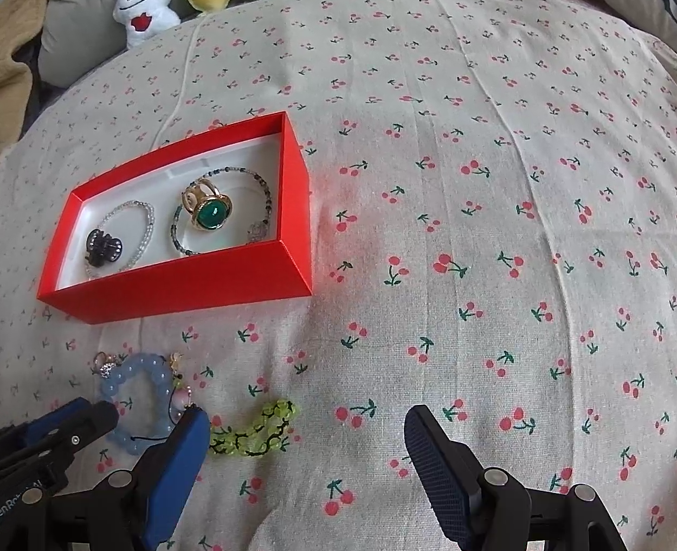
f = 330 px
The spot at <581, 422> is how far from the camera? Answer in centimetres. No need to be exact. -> I'd estimate 12 cm.
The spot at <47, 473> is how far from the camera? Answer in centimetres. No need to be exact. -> I'd estimate 8 cm.
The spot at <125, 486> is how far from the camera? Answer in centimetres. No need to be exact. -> I'd estimate 6 cm.
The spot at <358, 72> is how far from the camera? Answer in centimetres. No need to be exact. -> I'd estimate 26 cm.
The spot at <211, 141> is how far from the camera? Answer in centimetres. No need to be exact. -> I'd estimate 18 cm.
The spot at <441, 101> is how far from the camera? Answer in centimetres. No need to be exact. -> I'd estimate 23 cm.
